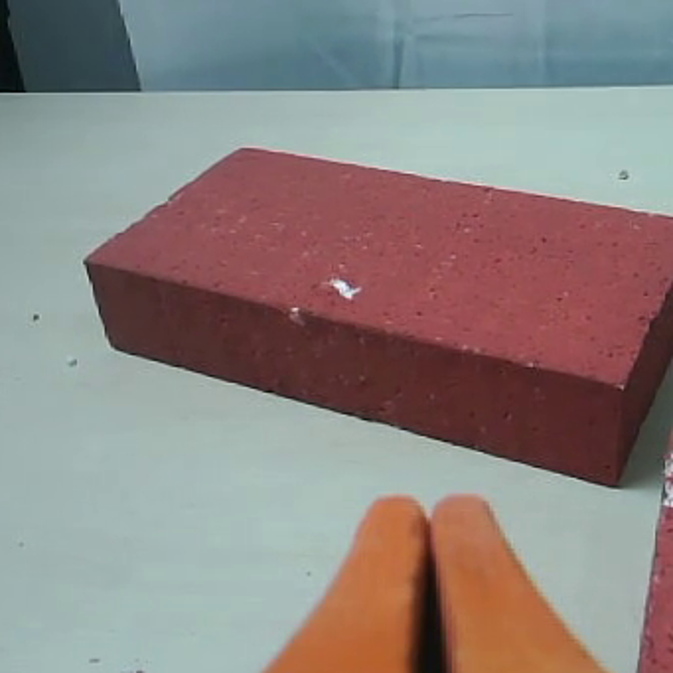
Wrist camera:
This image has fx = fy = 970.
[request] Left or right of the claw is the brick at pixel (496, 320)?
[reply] right
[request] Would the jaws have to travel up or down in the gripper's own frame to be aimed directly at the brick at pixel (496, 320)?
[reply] down
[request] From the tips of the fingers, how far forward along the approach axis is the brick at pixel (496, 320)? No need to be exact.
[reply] 24 centimetres
